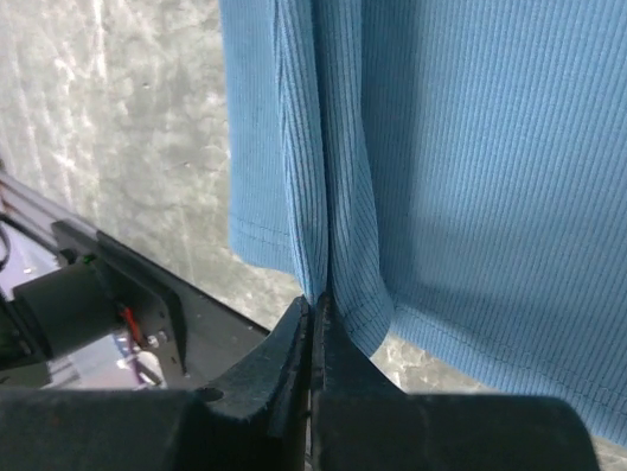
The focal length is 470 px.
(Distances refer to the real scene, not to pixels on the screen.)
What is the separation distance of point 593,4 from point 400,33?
4.9 cm

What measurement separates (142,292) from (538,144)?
0.281 metres

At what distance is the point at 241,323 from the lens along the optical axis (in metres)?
0.261

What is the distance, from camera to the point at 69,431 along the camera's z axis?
3.2 centimetres

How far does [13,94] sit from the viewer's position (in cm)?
39.7

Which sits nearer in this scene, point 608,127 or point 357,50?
point 608,127

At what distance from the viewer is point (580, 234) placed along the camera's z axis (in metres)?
0.112

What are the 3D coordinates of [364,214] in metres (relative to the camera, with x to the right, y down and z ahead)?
(0.016, -0.007, 0.147)

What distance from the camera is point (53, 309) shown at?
0.333 metres

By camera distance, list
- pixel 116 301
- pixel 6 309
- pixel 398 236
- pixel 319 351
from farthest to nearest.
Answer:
1. pixel 116 301
2. pixel 6 309
3. pixel 398 236
4. pixel 319 351

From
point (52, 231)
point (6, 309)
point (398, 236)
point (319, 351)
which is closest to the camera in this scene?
point (319, 351)

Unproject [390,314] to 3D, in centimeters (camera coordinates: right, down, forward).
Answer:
(2.7, 2.7, 16.0)

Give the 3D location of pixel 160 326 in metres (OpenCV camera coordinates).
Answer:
(-0.107, 0.064, 0.328)

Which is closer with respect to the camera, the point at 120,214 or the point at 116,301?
the point at 120,214

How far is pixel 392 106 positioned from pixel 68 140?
29.3cm

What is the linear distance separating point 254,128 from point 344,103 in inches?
2.29

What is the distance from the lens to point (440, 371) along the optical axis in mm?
168

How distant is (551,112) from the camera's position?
10.9cm

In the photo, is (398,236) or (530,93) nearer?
(530,93)

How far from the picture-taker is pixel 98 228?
374 millimetres

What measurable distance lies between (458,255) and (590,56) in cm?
6.2

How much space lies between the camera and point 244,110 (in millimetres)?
186

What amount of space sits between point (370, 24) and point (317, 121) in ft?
0.107
